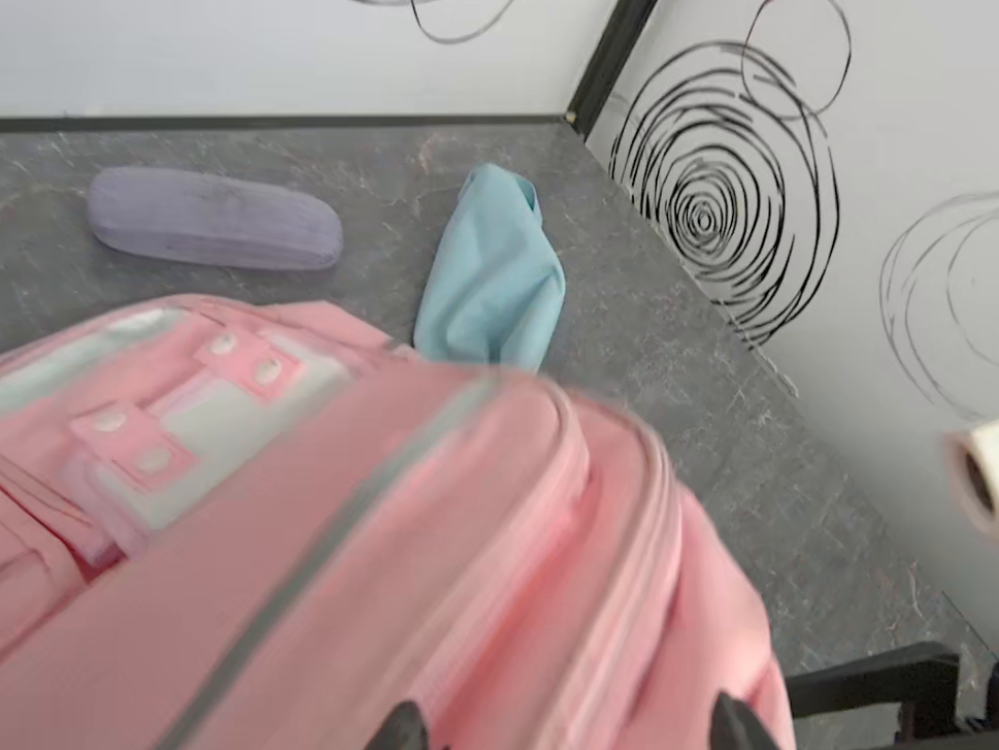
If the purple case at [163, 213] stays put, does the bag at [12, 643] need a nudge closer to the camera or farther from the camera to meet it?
Farther.
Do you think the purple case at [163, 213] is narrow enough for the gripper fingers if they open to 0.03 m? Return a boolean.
False
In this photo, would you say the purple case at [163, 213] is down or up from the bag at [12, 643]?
Up.
